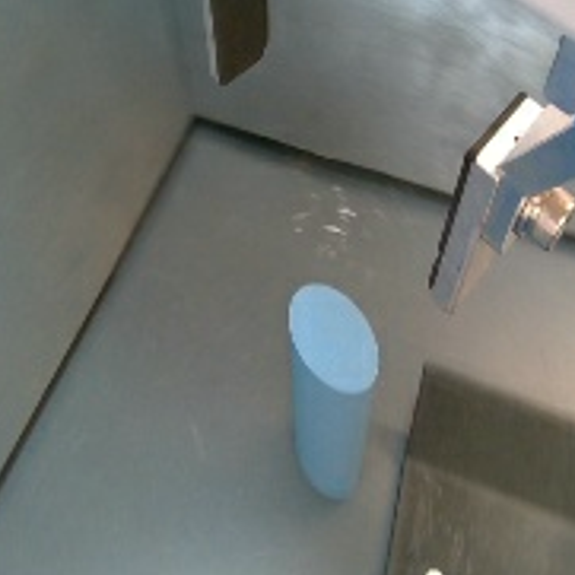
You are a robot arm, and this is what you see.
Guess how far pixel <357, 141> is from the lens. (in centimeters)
36.3 centimeters.
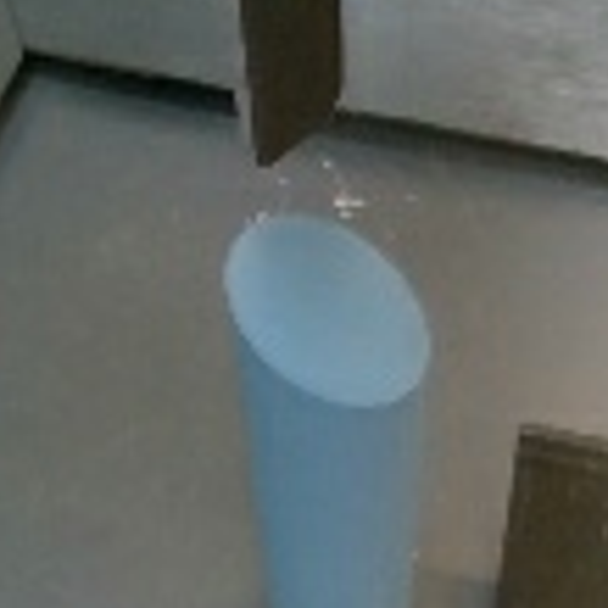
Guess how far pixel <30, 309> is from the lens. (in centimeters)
30.5 centimeters.
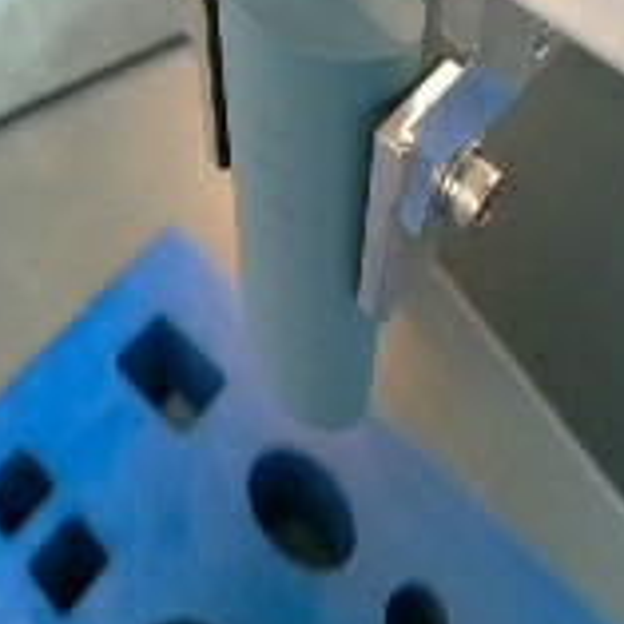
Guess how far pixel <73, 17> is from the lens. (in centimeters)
41.5 centimeters.
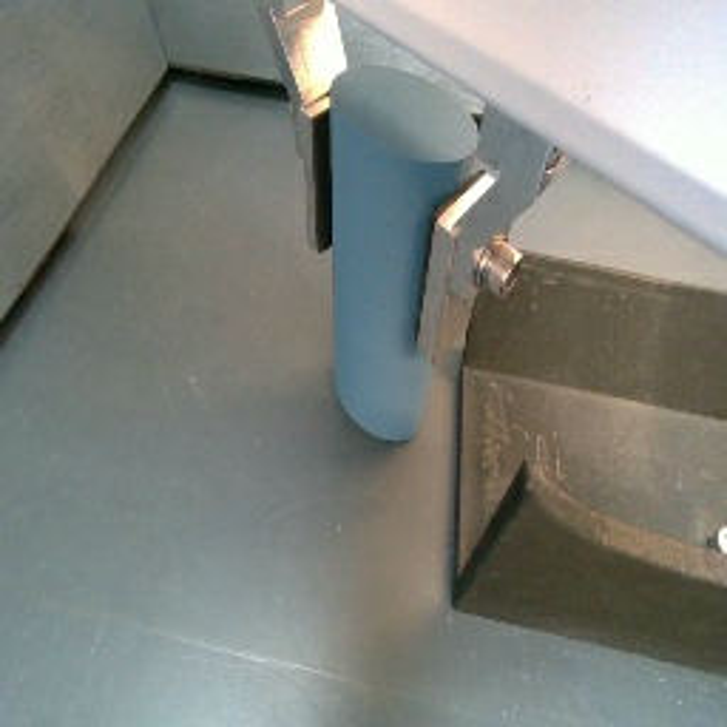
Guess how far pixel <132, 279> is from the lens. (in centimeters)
22.1 centimeters.
